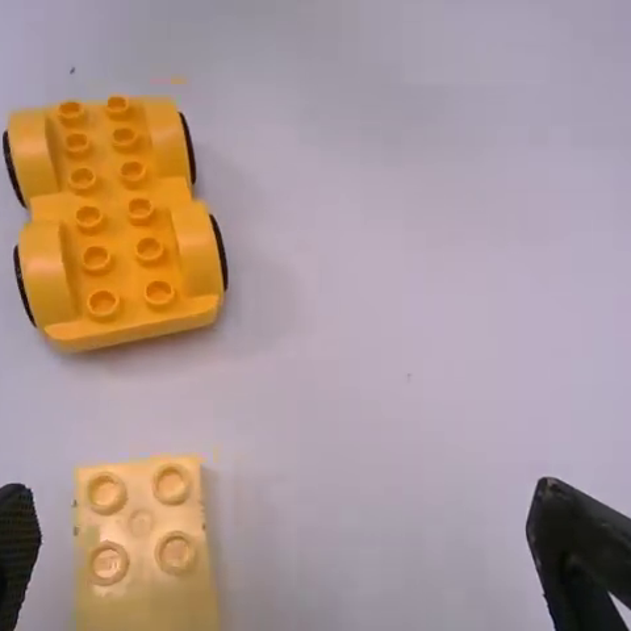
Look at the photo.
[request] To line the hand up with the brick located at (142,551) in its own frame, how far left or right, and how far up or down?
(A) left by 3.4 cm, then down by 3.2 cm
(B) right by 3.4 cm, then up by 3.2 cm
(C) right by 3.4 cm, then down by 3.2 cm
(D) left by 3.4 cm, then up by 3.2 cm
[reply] (A) left by 3.4 cm, then down by 3.2 cm
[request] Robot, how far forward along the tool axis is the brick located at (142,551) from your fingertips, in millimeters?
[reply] 17 mm.
